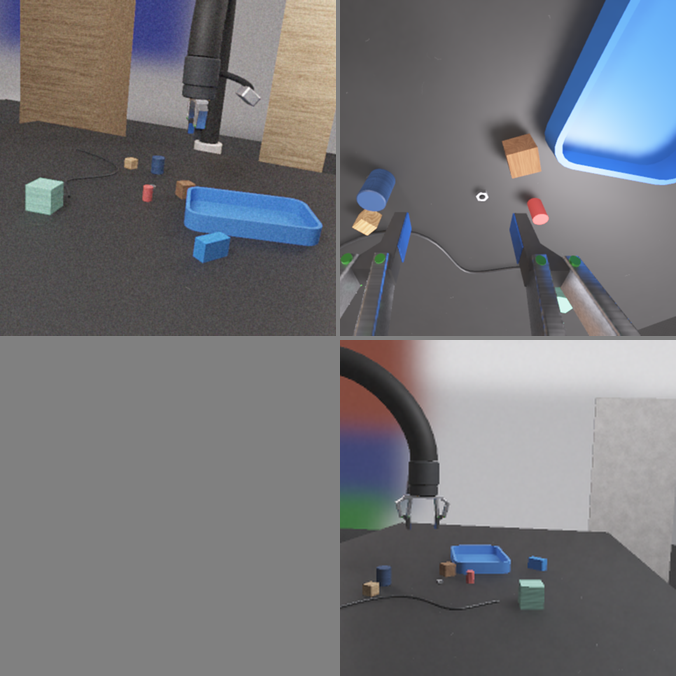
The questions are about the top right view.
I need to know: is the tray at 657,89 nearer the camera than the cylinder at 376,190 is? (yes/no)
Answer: no
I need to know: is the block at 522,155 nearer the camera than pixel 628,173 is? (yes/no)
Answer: yes
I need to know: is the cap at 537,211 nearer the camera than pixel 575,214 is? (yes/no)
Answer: yes
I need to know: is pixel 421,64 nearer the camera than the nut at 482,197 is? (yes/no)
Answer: yes
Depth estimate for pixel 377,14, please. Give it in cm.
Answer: 14.2 cm
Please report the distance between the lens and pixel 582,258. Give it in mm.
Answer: 378 mm
